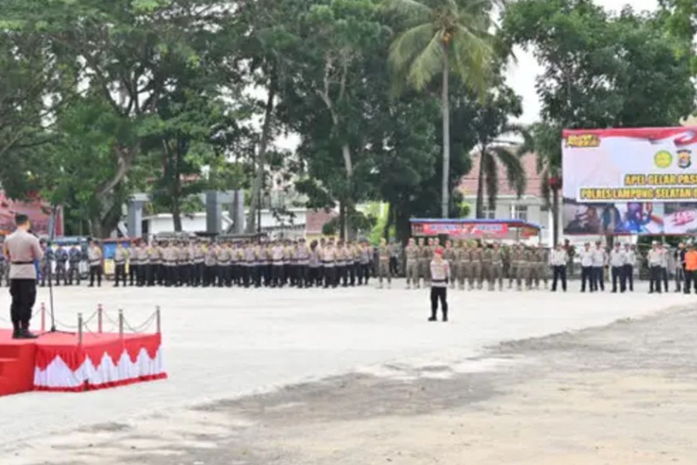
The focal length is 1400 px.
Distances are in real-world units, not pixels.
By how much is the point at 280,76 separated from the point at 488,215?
27039mm

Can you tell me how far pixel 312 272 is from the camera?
4325 centimetres

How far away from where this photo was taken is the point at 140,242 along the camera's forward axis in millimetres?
46328

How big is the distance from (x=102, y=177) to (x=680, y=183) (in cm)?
2370

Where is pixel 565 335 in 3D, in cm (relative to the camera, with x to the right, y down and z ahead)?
(360, 172, 2331)

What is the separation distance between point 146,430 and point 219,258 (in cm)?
3049

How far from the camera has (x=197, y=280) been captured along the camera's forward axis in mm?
43888

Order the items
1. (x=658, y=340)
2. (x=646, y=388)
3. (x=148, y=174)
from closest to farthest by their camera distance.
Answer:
(x=646, y=388), (x=658, y=340), (x=148, y=174)

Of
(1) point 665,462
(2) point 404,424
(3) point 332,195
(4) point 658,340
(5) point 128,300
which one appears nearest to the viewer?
(1) point 665,462

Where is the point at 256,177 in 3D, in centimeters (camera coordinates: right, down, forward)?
(-359, -215, 5472)

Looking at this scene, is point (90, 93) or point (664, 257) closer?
point (664, 257)

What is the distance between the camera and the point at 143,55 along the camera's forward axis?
52.9 metres

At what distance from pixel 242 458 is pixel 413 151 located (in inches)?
1601

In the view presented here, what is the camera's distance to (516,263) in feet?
133

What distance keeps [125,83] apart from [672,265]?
22457 millimetres

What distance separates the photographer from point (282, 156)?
57.4m

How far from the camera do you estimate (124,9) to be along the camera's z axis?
50320 mm

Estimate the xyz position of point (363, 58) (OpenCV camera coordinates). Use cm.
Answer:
(57, -643, 5190)

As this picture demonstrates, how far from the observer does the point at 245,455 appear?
11.6 meters

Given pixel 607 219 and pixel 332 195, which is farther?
pixel 332 195

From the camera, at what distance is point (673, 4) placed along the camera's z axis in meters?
44.8

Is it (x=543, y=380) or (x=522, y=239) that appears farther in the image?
(x=522, y=239)

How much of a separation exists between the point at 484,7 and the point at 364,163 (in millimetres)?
7386
